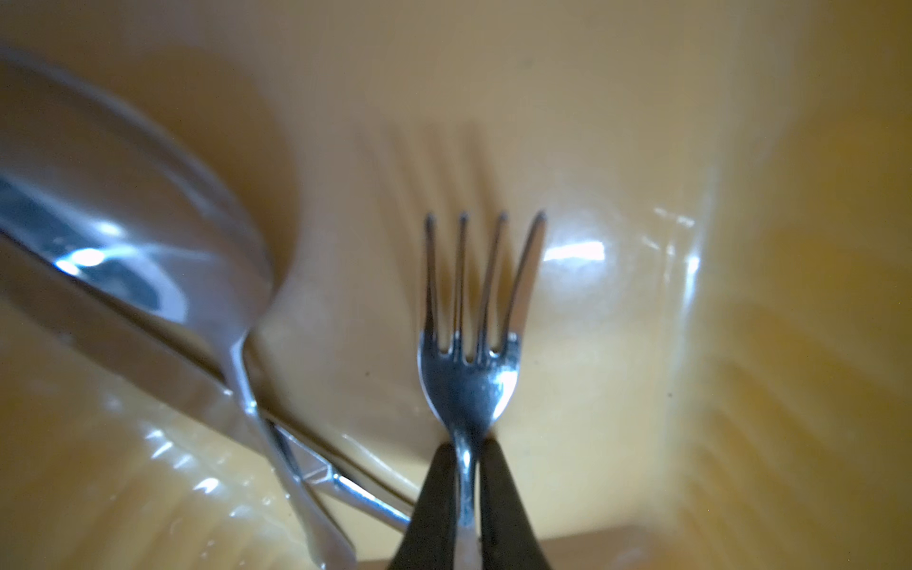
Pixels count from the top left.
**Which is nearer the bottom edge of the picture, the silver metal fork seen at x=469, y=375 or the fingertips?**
The fingertips

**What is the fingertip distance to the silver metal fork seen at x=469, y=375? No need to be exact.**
0.04 m

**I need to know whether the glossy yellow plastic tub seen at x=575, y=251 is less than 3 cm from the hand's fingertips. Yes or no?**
No

